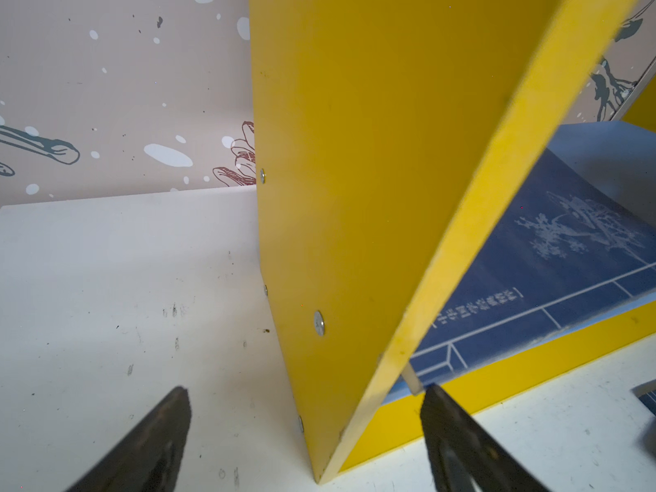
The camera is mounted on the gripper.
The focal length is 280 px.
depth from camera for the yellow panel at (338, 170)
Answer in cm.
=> 8.7 centimeters.
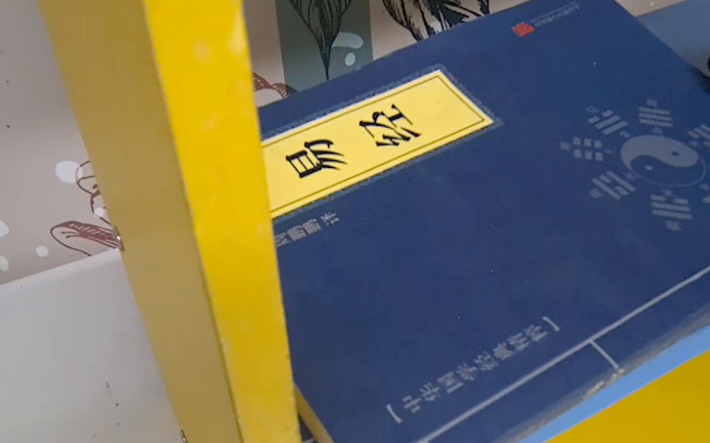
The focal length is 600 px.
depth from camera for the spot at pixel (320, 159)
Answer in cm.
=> 20.7 centimeters.
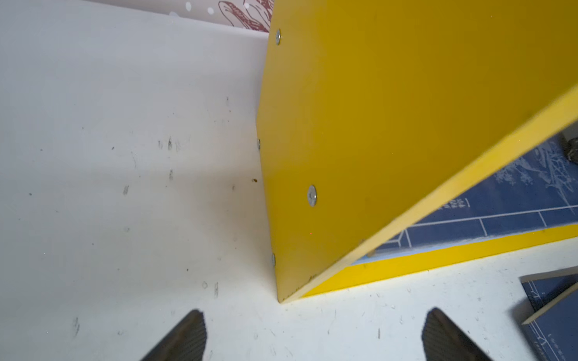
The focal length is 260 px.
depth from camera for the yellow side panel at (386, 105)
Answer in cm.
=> 7.7 centimeters.
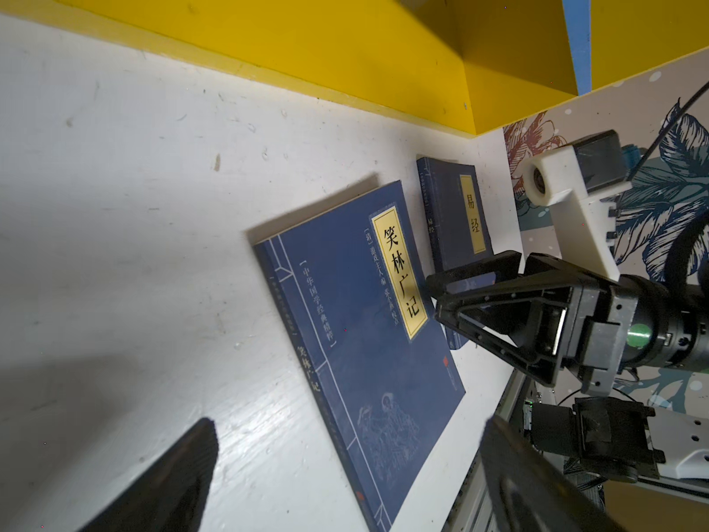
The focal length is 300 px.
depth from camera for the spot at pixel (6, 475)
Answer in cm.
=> 8.2 centimeters.
